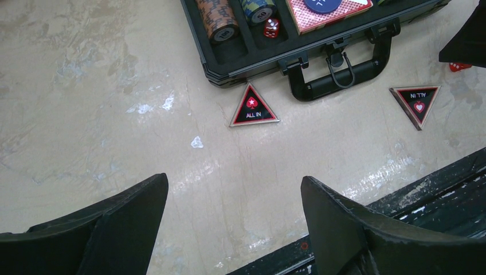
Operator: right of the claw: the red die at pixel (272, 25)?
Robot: Yes.
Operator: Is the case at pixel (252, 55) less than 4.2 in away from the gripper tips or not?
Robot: No.
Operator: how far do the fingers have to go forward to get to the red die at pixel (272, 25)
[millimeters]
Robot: 225
